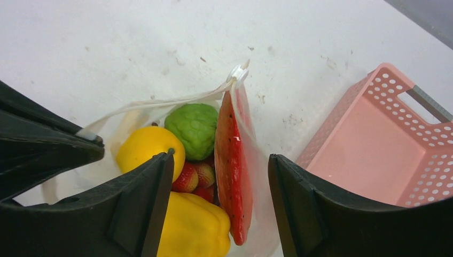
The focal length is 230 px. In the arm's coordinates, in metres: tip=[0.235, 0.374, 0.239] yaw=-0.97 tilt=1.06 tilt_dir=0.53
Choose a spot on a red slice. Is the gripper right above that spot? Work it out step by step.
Red slice: pixel (232, 173)
Where the gripper would land: (207, 163)
Offset right in the image ≈ 0.020 m
Offset up in the image ≈ -0.011 m
Image right, in the arm's axes = (cos(yaw), sin(yaw)) = (cos(-0.97), sin(-0.97)) = (0.565, -0.825)
Image up, in the arm's axes = (-sin(yaw), cos(yaw)) = (0.825, 0.565)
Move = offset right × image right + offset up × image up = 0.020 × (0.565, -0.825) + (-0.011) × (0.825, 0.565) = (0.002, -0.023) m
Goal = tip + move = (0.235, 0.374) + (0.002, -0.023) = (0.237, 0.351) m
Length of the move = √(0.002² + (-0.023)²) = 0.023 m
Lined up (within 0.02 m)? 0.023 ≥ 0.02, so no
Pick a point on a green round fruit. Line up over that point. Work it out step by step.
Green round fruit: pixel (190, 122)
Where the gripper would land: (207, 163)
Offset right in the image ≈ -0.021 m
Offset up in the image ≈ 0.044 m
Image right, in the arm's axes = (cos(yaw), sin(yaw)) = (cos(-0.97), sin(-0.97)) = (0.565, -0.825)
Image up, in the arm's axes = (-sin(yaw), cos(yaw)) = (0.825, 0.565)
Move = offset right × image right + offset up × image up = -0.021 × (0.565, -0.825) + 0.044 × (0.825, 0.565) = (0.024, 0.042) m
Goal = tip + move = (0.235, 0.374) + (0.024, 0.042) = (0.259, 0.416) m
Length of the move = √(0.024² + 0.042²) = 0.048 m
Already lined up (within 0.02 m)? 0.048 ≥ 0.02, so no
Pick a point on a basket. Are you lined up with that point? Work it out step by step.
Basket: pixel (378, 151)
Where the gripper would land: (207, 163)
Offset right in the image ≈ 0.321 m
Offset up in the image ≈ 0.026 m
Image right, in the arm's axes = (cos(yaw), sin(yaw)) = (cos(-0.97), sin(-0.97)) = (0.565, -0.825)
Image up, in the arm's axes = (-sin(yaw), cos(yaw)) = (0.825, 0.565)
Move = offset right × image right + offset up × image up = 0.321 × (0.565, -0.825) + 0.026 × (0.825, 0.565) = (0.203, -0.250) m
Goal = tip + move = (0.235, 0.374) + (0.203, -0.250) = (0.438, 0.124) m
Length of the move = √(0.203² + (-0.250)²) = 0.322 m
Lined up (within 0.02 m)? 0.322 ≥ 0.02, so no
